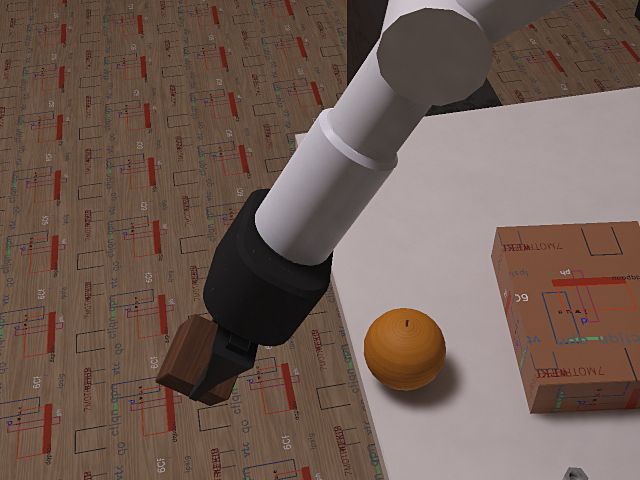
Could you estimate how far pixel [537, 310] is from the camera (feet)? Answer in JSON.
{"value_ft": 2.7}
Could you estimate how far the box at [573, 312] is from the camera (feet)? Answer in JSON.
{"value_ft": 2.7}
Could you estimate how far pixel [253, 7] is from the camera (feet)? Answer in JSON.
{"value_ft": 9.4}
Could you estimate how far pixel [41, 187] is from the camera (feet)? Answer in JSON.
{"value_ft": 7.4}
